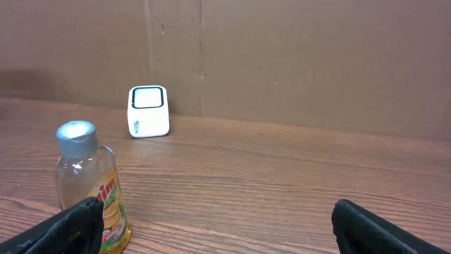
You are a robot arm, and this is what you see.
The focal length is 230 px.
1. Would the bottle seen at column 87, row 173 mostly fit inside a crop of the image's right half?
no
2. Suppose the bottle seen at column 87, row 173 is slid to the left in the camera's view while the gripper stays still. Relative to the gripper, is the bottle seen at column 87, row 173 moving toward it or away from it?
away from it
